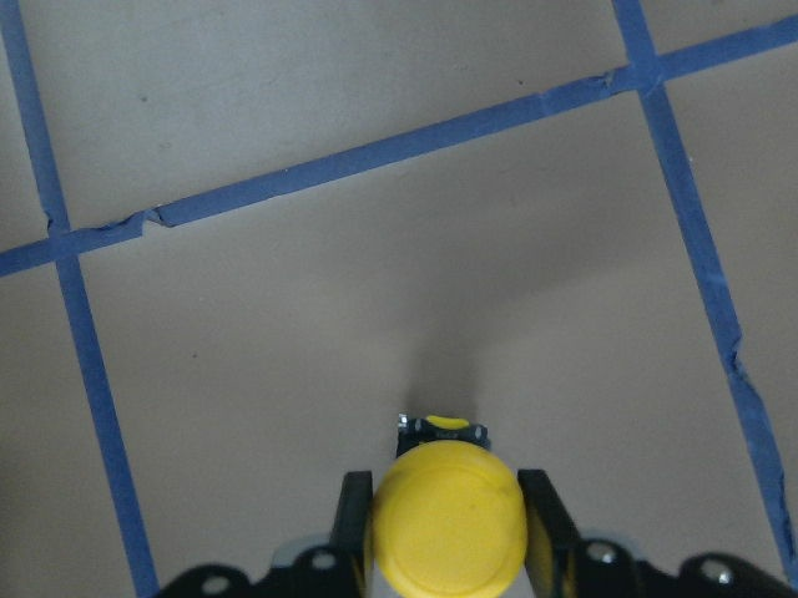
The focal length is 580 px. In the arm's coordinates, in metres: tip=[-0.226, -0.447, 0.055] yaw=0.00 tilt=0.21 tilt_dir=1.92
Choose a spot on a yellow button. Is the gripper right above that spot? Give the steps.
Yellow button: at (450, 516)
Spot straight below the gripper: (444, 507)
Gap right in the image ~ 0.002 m
Gap up in the image ~ 0.002 m
Image right, in the arm's axes = (cos(yaw), sin(yaw)) = (cos(0.00), sin(0.00)) = (1.000, 0.000)
Image up, in the arm's axes = (-sin(yaw), cos(yaw)) = (0.000, 1.000)
Move = gap right * image right + gap up * image up = 0.002 * (1.000, 0.000) + 0.002 * (0.000, 1.000) = (0.002, 0.002) m
New position = tip + move = (-0.226, -0.447) + (0.002, 0.002) = (-0.224, -0.445) m
Length of the move = sqrt(0.002**2 + 0.002**2) = 0.003 m
Lined up (within 0.02 m)? 0.003 < 0.02, so yes
